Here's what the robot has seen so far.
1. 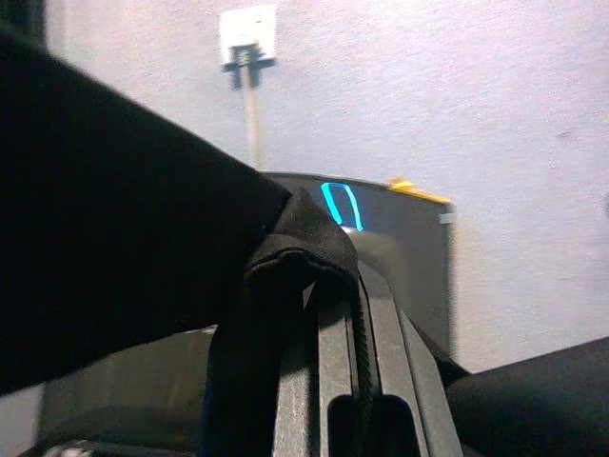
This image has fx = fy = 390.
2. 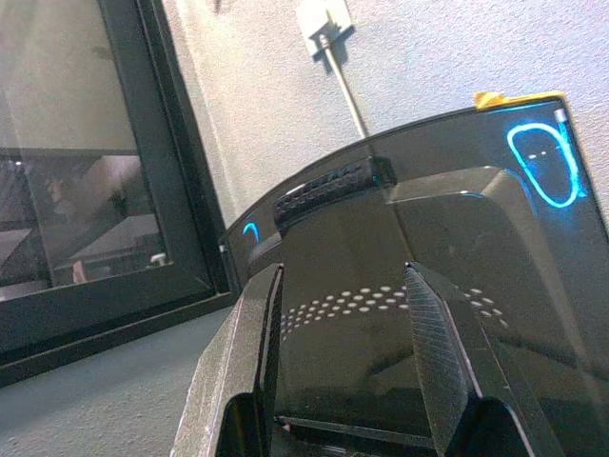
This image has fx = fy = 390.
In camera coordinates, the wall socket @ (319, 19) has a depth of 24.0 inches.
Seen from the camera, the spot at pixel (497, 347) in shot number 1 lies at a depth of 18.8 inches.
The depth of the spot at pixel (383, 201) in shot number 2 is 14.1 inches.
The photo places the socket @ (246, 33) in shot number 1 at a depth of 23.5 inches.
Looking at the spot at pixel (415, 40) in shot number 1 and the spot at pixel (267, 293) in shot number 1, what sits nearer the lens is the spot at pixel (267, 293) in shot number 1.
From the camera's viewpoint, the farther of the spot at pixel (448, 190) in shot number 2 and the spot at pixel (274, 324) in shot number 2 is the spot at pixel (448, 190) in shot number 2.
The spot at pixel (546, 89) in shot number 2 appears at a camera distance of 16.4 inches.
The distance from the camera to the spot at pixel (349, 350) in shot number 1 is 2.8 inches.
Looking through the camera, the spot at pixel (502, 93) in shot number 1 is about 19.3 inches away.
